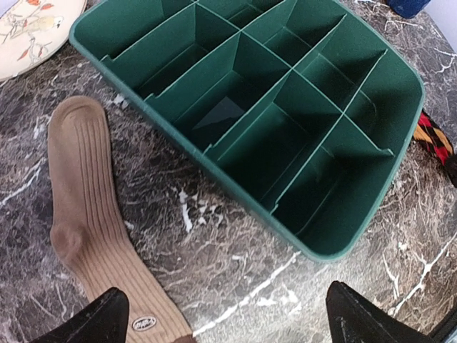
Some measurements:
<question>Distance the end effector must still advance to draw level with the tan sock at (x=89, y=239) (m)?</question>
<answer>Roughly 0.102m.</answer>
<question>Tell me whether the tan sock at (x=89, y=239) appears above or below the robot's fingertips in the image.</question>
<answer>Above.</answer>
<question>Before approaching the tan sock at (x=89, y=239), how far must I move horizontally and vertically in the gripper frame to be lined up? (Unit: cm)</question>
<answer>Left 13.3cm and down 5.8cm.</answer>
